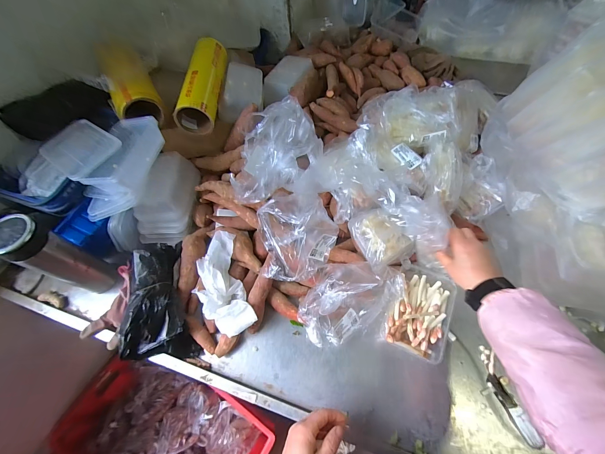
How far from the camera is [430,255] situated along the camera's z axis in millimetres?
527

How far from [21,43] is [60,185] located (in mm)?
311

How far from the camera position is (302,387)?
0.506 meters

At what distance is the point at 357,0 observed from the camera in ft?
2.830

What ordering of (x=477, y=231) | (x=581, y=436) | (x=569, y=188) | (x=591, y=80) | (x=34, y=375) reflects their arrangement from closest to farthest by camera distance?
(x=581, y=436), (x=591, y=80), (x=569, y=188), (x=477, y=231), (x=34, y=375)

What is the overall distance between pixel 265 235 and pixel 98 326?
377mm

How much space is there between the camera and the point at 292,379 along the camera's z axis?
0.514 metres

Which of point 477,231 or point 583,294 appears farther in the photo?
point 477,231

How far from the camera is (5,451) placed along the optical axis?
78.9cm

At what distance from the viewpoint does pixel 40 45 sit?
577 millimetres

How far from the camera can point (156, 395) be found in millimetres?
1004

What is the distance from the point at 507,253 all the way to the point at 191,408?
1.101 m

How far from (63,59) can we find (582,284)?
43.67 inches

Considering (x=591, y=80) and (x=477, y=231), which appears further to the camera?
(x=477, y=231)

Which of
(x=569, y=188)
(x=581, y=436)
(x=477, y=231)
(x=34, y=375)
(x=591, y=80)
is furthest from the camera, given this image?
(x=34, y=375)

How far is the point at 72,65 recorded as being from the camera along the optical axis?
628 mm

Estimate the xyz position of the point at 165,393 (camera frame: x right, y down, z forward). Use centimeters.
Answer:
(-51.0, 61.9, 101.5)

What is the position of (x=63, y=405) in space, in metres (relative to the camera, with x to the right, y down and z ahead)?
(-0.810, 0.605, 0.923)

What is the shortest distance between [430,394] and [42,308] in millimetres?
795

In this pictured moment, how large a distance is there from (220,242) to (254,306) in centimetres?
15.5

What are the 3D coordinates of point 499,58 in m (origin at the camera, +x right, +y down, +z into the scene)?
(0.629, -0.539, 0.872)

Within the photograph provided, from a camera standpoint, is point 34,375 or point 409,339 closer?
point 409,339

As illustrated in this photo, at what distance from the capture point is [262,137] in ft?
1.842
